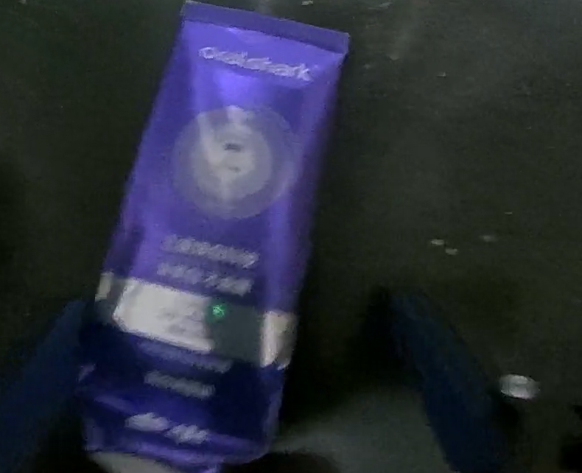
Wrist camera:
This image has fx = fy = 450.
(1) distance from camera to the purple tube near x=228, y=169?
(A) 105 millimetres
(B) 22 millimetres
(C) 48 millimetres
Solution: (A)
(2) In three-dimensional space, how far apart are the spot at pixel x=418, y=463 and the purple tube near x=228, y=169?
(A) 23 millimetres
(B) 102 millimetres
(C) 49 millimetres
(D) 212 millimetres
Solution: (B)
(3) Tell me how far into the scene the spot at pixel x=527, y=424 sits, measured from the camera.
(A) 36 millimetres
(B) 9 millimetres
(C) 71 millimetres
(D) 18 millimetres
Solution: (C)
(4) What distance is the spot at pixel x=418, y=463 from the camera at?
(A) 234 millimetres
(B) 62 millimetres
(C) 121 millimetres
Solution: (C)
(5) Camera distance of the spot at pixel x=504, y=289?
(A) 130 millimetres
(B) 286 millimetres
(C) 628 millimetres
(D) 1380 millimetres
Solution: (A)
